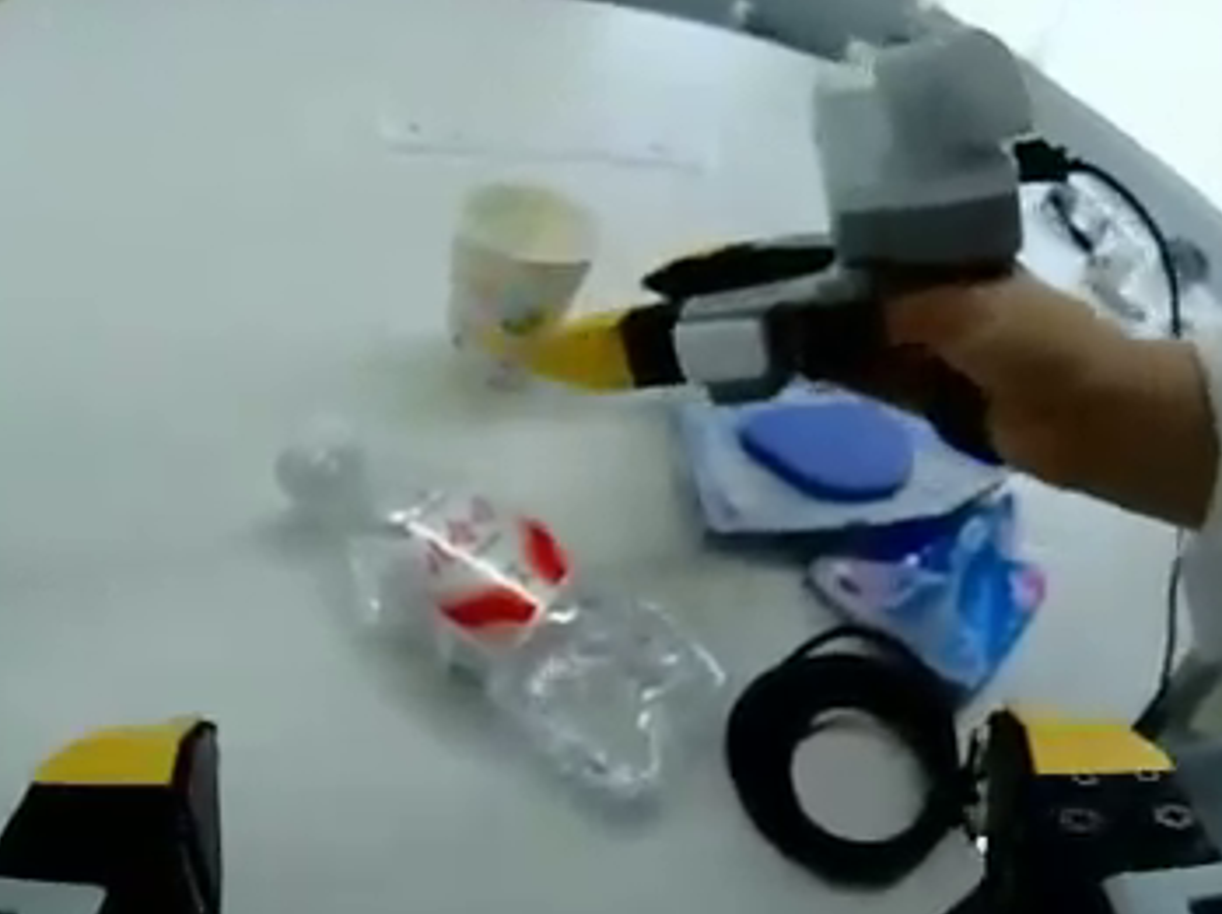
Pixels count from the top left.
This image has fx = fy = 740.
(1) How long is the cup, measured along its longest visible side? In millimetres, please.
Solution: 97 mm.
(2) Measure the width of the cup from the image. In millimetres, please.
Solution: 57 mm.
